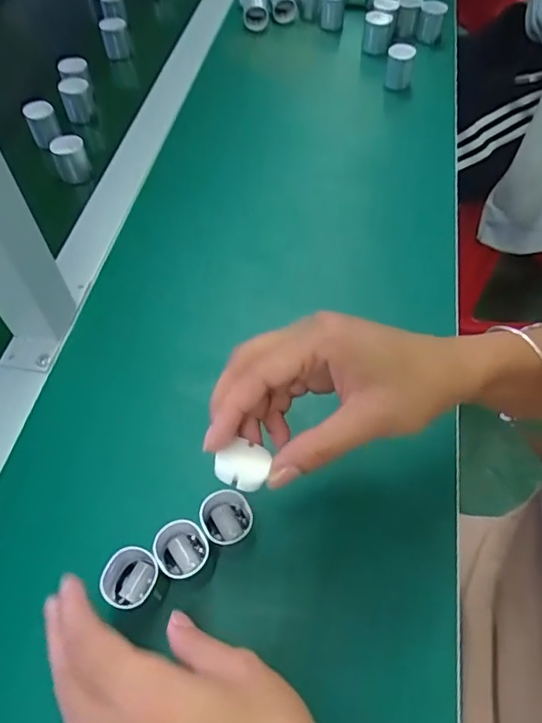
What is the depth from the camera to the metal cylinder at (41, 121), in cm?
55.4
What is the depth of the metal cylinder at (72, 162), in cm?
52.3
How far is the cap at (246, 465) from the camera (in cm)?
25.7
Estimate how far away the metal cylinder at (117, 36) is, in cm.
67.0
